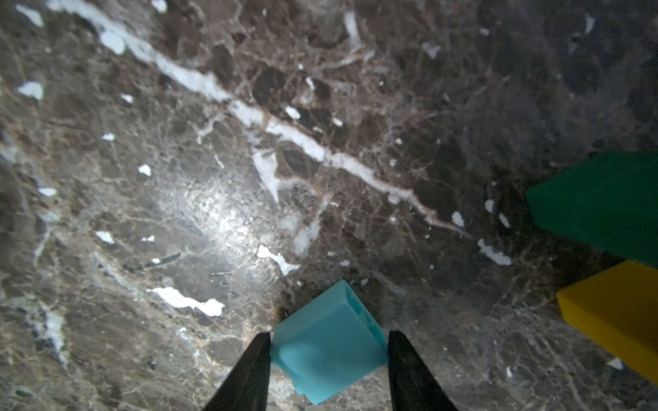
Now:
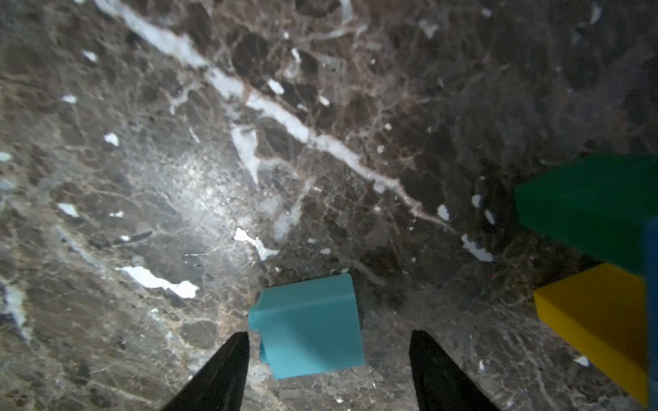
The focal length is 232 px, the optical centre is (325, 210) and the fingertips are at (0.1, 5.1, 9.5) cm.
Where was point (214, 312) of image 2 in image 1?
[239, 328]
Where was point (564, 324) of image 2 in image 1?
[592, 324]
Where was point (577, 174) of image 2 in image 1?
[589, 173]
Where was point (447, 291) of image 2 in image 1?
[468, 297]
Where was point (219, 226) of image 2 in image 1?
[242, 245]
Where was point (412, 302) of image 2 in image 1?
[433, 310]
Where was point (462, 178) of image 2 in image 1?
[474, 185]
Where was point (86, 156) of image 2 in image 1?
[122, 187]
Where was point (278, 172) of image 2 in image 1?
[297, 190]
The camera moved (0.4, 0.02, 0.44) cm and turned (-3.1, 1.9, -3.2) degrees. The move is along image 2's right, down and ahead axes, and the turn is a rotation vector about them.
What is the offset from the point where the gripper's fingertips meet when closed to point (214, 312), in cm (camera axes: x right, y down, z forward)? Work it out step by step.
Match in image 1: (239, 328)
Lens distortion: small
Without the rotation = (239, 328) rotated by (3.1, -1.9, 3.2) degrees = (226, 309)
Shift in x = 226 − 214 = 12 px
Pixels from centre = 226 − 325 = -99 px
Depth = (focal length × move right − pixels from centre × move ahead) ÷ shift = (232 × 0.4 − (-99) × 0.44) ÷ 12 = (92.8 − (-43.56)) ÷ 12 = 136.36 ÷ 12 = 11.4 cm
Right of the camera ≈ -5.4 cm
Down from the camera ≈ 4.6 cm
Offset = (right, down, depth) − fingertips = (-5.4, 4.6, 11.4) − (0.1, 5.1, 9.5) = (-5.5, -0.5, 1.9) cm
Would closing now pinch that exact spot? no
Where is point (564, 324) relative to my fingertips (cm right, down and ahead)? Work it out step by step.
Match in image 1: (592, 324)
Lens distortion: small
Without the rotation = (592, 324) rotated by (3.1, -1.9, 3.2) degrees = (562, 319)
Shift in y = 319 − 324 = -5 px, too small to triangulate
Depth ≈ 9.3 cm
Right of the camera ≈ 9.6 cm
Down from the camera ≈ 4.3 cm
Offset = (right, down, depth) − fingertips = (9.6, 4.3, 9.3) − (0.1, 5.1, 9.5) = (9.5, -0.8, -0.2) cm
Would closing now pinch that exact spot? no
